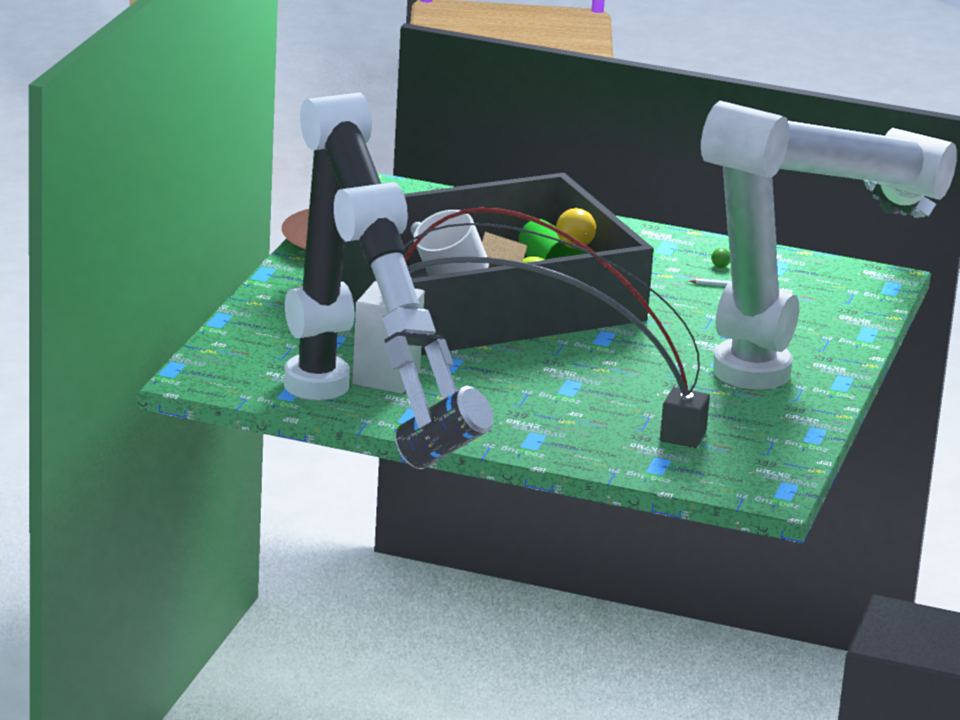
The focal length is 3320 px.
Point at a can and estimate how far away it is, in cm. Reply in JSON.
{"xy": [445, 428], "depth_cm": 429.0}
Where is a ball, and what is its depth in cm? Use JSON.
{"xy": [720, 257], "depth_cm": 515.2}
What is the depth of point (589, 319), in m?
4.933
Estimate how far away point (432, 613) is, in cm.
584.8
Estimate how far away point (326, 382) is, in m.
4.663
